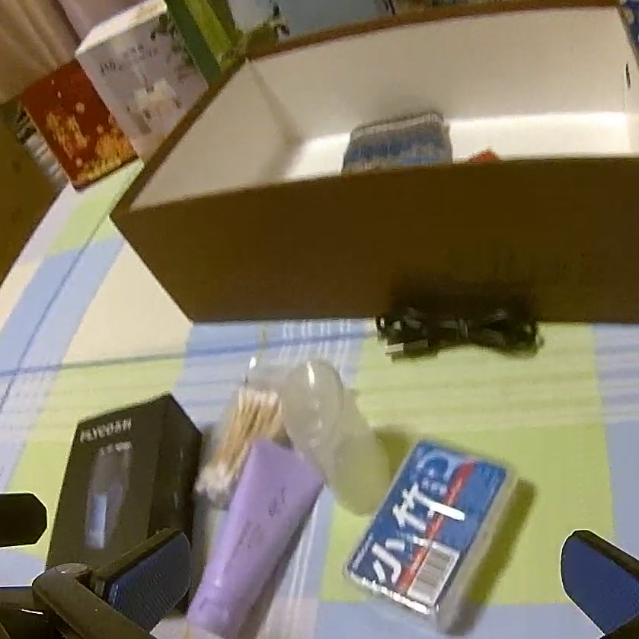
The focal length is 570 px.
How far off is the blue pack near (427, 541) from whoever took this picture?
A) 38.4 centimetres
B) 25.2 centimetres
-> B
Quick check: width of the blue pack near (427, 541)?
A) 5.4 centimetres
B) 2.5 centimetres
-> A
